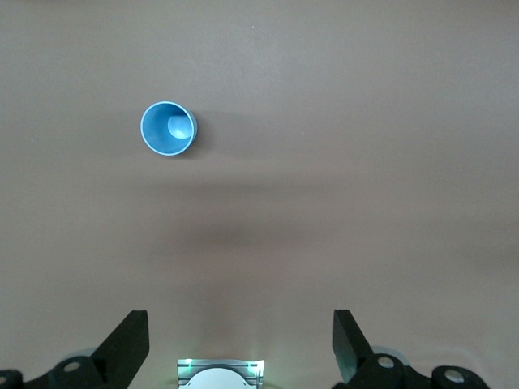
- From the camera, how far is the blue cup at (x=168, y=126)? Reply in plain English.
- The camera is separated from the blue cup at (x=168, y=126) by 55.5 centimeters.
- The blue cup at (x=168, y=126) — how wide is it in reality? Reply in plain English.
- From the image, the width of the blue cup at (x=168, y=126) is estimated at 8.8 centimeters.
